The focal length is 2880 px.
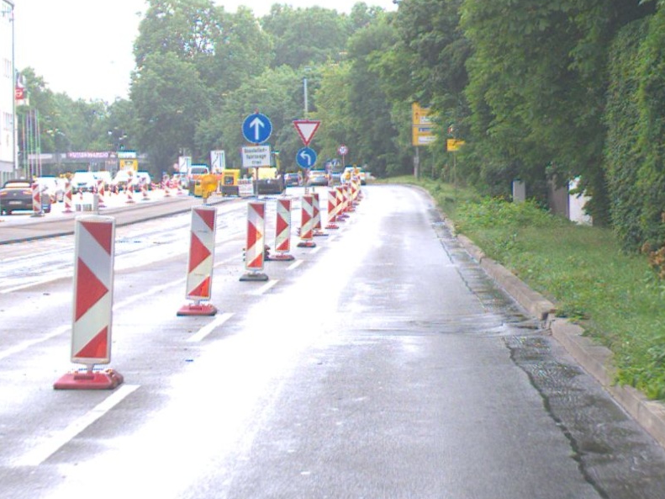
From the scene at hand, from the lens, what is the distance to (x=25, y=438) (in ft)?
55.6

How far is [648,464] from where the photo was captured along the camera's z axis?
1558cm

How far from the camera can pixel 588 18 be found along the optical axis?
5248 centimetres

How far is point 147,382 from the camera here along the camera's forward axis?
70.5 feet

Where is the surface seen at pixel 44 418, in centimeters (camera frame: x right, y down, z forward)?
(-180, 105, 1816)

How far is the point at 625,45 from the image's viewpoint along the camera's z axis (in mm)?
49273

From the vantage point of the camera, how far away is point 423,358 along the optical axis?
24.9m

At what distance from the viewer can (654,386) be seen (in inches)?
767

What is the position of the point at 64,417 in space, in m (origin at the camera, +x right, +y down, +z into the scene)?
(-1.69, 1.06, 18.26)

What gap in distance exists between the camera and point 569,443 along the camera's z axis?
16637 mm

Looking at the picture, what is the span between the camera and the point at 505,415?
18.7 m

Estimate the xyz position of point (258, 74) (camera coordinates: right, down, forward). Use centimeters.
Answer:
(-148, -346, 5747)

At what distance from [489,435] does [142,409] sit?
2.86 metres

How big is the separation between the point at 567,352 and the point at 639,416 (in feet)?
21.9

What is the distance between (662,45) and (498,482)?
111 feet
